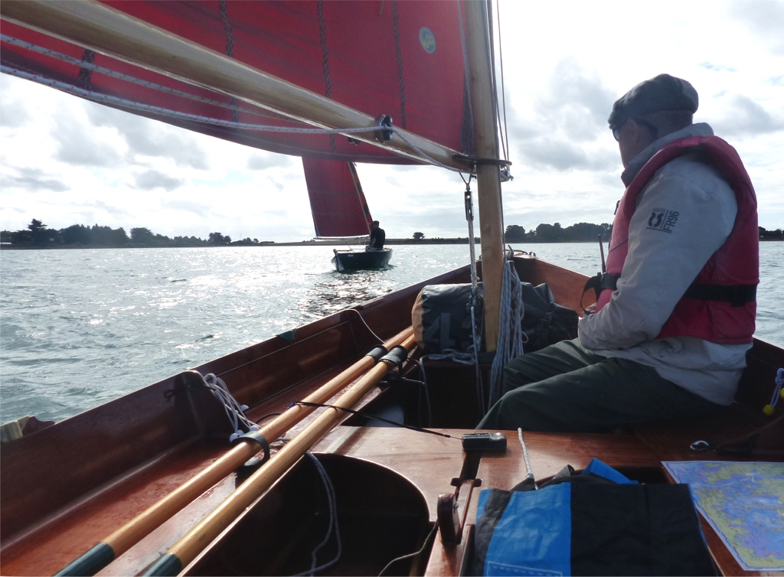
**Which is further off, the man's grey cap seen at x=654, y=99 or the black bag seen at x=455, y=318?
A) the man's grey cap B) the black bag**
B

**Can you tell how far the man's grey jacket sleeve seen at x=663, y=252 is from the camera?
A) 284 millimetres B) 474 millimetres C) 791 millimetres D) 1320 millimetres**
D

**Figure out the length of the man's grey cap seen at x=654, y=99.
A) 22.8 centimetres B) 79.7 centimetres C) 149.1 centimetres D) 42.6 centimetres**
A

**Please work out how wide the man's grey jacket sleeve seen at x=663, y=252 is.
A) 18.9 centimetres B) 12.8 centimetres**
A

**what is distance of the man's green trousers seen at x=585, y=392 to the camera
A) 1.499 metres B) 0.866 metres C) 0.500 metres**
A

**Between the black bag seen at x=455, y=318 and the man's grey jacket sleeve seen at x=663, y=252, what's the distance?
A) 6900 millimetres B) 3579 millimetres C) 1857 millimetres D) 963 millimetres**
D

